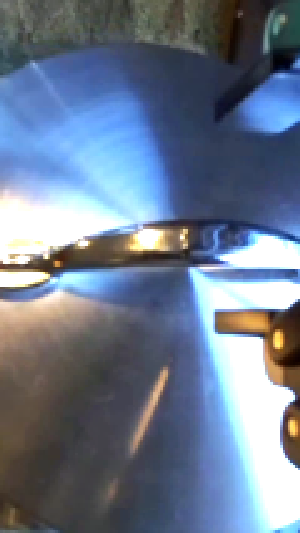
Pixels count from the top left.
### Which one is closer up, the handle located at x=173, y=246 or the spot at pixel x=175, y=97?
the handle located at x=173, y=246

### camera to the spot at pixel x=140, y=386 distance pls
approximately 6.9 inches

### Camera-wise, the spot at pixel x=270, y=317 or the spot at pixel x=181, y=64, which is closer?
the spot at pixel x=270, y=317

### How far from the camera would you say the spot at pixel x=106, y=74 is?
approximately 8.0 inches

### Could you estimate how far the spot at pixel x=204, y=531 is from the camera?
approximately 6.6 inches

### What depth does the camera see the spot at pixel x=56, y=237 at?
approximately 7.2 inches

